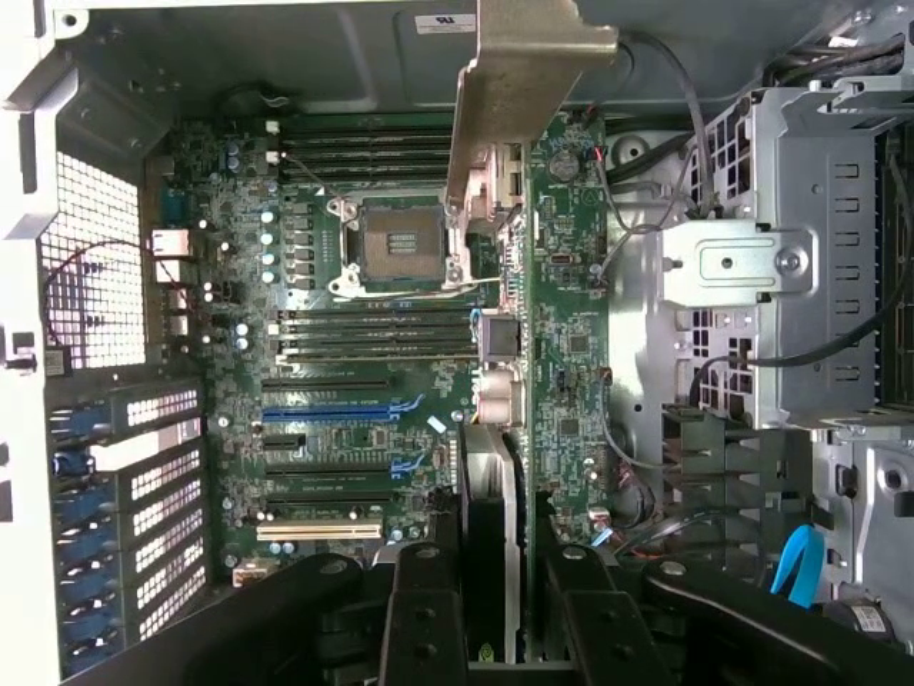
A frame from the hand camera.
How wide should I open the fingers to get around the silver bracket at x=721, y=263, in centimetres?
around 4.7cm
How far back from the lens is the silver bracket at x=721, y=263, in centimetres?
around 31.3cm
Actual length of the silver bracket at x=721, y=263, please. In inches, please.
around 3.5in
